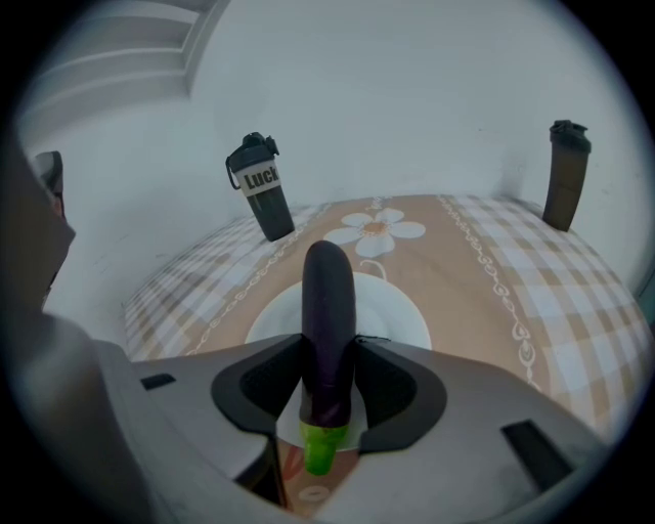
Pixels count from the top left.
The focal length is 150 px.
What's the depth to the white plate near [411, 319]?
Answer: 11.2 centimeters.
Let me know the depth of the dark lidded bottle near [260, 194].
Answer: 26.8 centimeters.
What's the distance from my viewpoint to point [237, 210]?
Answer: 68.1 centimeters.
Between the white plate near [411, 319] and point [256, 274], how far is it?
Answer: 22.4 centimeters.
